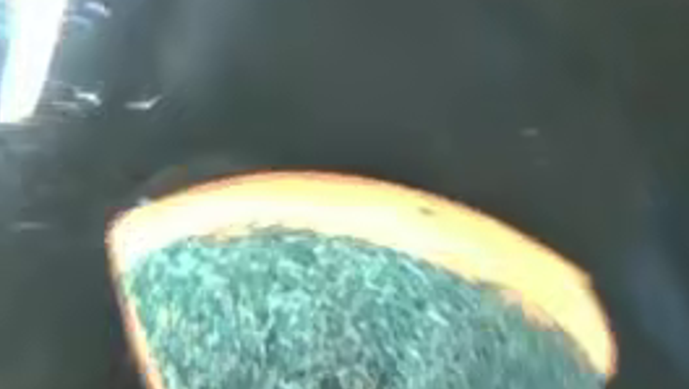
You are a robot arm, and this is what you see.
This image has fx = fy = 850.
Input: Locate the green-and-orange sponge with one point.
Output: (351, 377)
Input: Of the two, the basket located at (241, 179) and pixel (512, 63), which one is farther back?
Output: This photo doesn't show any basket.
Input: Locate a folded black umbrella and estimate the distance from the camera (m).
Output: No folded black umbrella in view, so I can't say.
